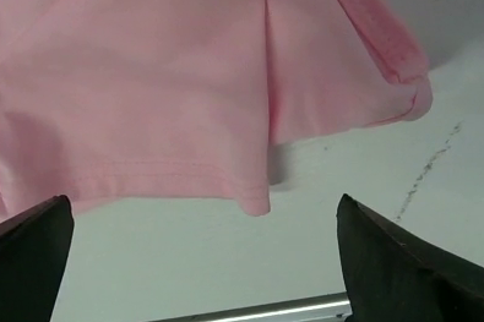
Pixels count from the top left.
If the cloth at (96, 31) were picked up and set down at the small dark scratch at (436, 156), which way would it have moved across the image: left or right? right
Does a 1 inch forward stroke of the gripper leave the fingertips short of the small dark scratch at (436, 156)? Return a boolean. true
